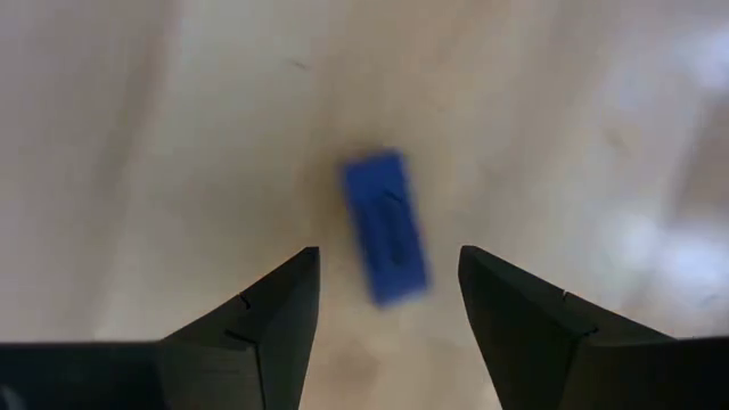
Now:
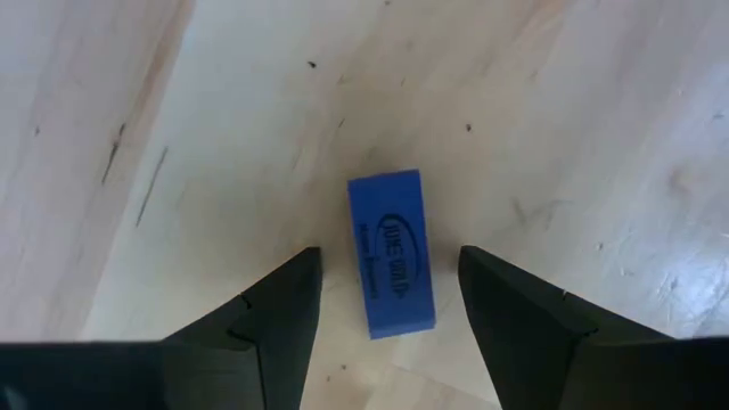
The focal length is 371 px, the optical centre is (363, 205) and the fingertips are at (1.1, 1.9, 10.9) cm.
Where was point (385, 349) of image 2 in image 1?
[390, 318]
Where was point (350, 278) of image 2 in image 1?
[351, 258]
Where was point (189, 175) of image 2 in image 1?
[189, 176]
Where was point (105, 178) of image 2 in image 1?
[104, 183]
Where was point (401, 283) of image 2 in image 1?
[398, 253]
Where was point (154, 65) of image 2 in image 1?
[145, 73]
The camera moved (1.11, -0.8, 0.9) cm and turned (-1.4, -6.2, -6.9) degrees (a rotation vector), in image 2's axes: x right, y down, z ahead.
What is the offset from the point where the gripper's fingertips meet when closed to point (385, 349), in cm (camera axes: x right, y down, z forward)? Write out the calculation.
Match in image 1: (390, 318)
Lens distortion: small
Corrected for the turn = (390, 318) rotated by (1.4, 6.2, 6.9) degrees = (417, 314)
Disparity in y = 314 - 349 = -35 px
Pixels from centre = 314 - 205 = 109 px
Depth = (focal length × move down - pixels from centre × move ahead) / disparity = (371 × (-0.8) - 109 × 0.9) / (-35) = (-296.8 - 98.1) / (-35) = -394.9 / (-35) = 11.3 cm
Right of the camera = (x - centre x) × depth / focal length = (385 - 363) × 11.3 / 371 = 0.7 cm
Down from the camera = (y - centre y) × depth / focal length = (349 - 205) × 11.3 / 371 = 4.4 cm
From the fingertips = (right, down, depth) - fingertips = (0.7, 4.4, 11.3) - (1.1, 1.9, 10.9) = (-0.4, 2.5, 0.4) cm
Would closing now pinch that exact spot? no
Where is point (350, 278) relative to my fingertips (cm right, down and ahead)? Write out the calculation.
Match in image 1: (351, 258)
Lens distortion: small
Corrected for the turn = (351, 258) rotated by (1.4, 6.2, 6.9) degrees = (385, 249)
Disparity in x = 385 - 350 = 35 px
Pixels from centre = 385 - 363 = 22 px
Depth = (focal length × move right - pixels from centre × move ahead) / disparity = (371 × 1.11 - 22 × 0.9) / 35 = (411.81 - 19.8) / 35 = 392.01 / 35 = 11.2 cm
Right of the camera = (x - centre x) × depth / focal length = (350 - 363) × 11.2 / 371 = -0.4 cm
Down from the camera = (y - centre y) × depth / focal length = (278 - 205) × 11.2 / 371 = 2.2 cm
From the fingertips = (right, down, depth) - fingertips = (-0.4, 2.2, 11.2) - (1.1, 1.9, 10.9) = (-1.5, 0.3, 0.3) cm
Would closing now pinch that exact spot? yes
